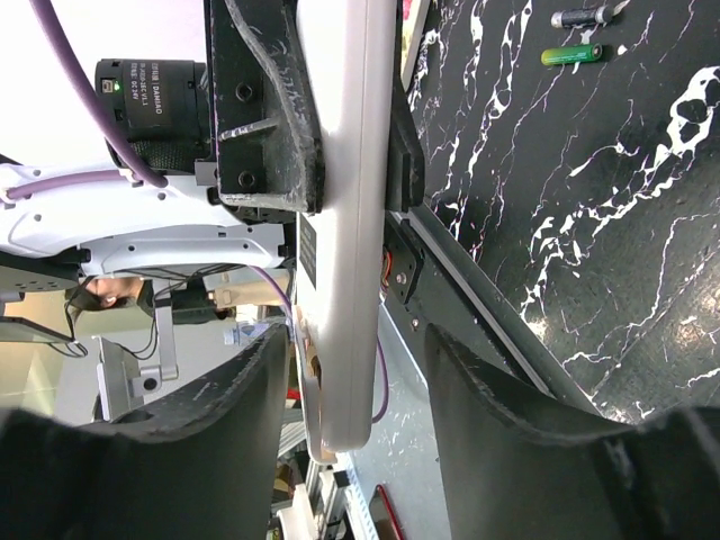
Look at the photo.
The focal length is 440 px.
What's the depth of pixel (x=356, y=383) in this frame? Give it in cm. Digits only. 12.2
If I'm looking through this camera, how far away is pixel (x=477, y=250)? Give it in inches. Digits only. 16.0
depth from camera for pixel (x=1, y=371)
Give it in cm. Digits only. 287.1
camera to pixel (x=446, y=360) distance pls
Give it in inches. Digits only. 4.2
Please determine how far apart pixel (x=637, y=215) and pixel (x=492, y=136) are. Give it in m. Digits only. 0.152
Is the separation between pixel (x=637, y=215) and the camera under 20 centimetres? No
